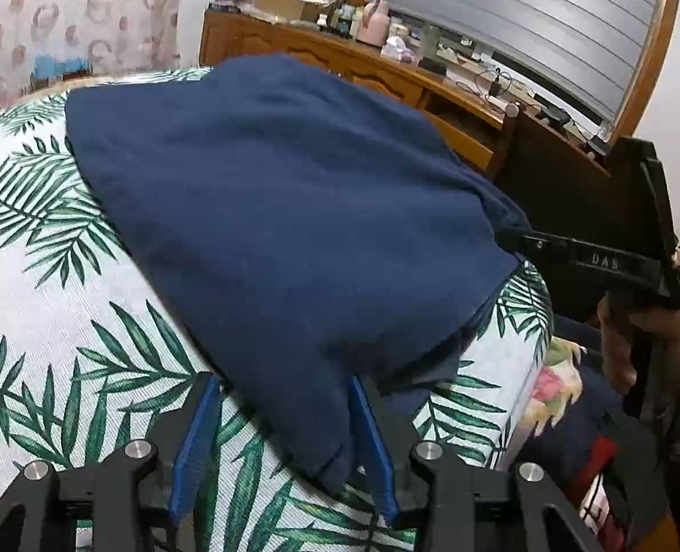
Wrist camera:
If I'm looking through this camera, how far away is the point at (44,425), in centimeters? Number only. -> 8.2
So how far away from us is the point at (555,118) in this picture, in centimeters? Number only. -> 94.4
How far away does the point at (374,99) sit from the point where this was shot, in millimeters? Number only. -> 261
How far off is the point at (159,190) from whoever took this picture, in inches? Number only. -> 6.1
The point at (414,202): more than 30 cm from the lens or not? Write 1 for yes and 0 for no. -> 0
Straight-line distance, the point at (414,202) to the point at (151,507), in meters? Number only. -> 0.191
